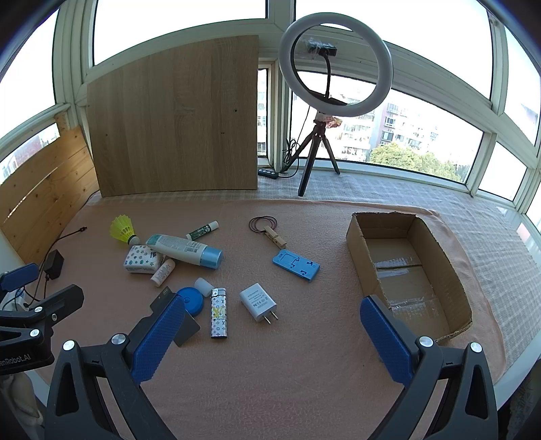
For this image, determine the depth of pixel (145, 175). 0.506 metres.
dist pixel (280, 302) to pixel (182, 235)? 0.248 metres.
Find the distance between pixel (145, 175) and pixel (367, 177). 0.683 metres.
